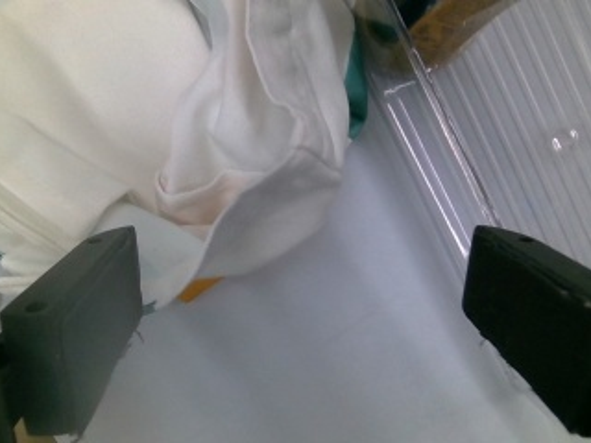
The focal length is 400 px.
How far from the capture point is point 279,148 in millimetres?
175

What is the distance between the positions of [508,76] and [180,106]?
172mm

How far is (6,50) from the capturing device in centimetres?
20.8

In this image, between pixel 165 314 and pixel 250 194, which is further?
pixel 165 314

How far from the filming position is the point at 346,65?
17.6 cm

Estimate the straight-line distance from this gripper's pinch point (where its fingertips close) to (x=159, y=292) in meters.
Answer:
0.055

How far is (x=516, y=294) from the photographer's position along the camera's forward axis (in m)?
0.083

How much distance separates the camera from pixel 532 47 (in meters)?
0.219

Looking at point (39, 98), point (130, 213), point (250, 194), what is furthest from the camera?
point (39, 98)

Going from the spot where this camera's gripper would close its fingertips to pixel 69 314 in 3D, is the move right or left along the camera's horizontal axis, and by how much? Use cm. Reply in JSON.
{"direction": "left", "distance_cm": 3.7}

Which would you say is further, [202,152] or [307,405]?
[307,405]

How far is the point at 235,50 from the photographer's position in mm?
151

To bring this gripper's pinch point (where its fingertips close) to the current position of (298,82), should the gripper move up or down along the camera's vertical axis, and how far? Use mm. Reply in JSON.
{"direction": "up", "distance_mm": 56}

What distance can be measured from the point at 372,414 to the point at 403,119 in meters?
0.174

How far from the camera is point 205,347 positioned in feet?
0.783

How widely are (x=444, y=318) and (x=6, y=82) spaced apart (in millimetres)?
279

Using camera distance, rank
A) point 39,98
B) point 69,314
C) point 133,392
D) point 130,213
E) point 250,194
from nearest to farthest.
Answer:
point 69,314, point 250,194, point 130,213, point 39,98, point 133,392

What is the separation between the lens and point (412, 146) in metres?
0.223

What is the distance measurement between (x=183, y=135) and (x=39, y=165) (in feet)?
0.227

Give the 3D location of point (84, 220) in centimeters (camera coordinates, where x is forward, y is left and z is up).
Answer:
(16.7, 9.2, 0.0)

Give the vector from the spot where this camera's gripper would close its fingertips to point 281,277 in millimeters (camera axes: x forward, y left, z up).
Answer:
(119, 9, -26)

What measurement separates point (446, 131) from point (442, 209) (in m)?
0.042

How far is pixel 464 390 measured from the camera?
243mm

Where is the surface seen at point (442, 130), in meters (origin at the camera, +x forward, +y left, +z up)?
(0.223, -0.079, 0.049)

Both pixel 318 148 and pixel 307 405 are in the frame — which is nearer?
pixel 318 148

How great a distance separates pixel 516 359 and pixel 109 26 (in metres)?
0.236

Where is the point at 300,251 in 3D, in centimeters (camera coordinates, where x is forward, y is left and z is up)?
(23.0, -0.2, -1.7)
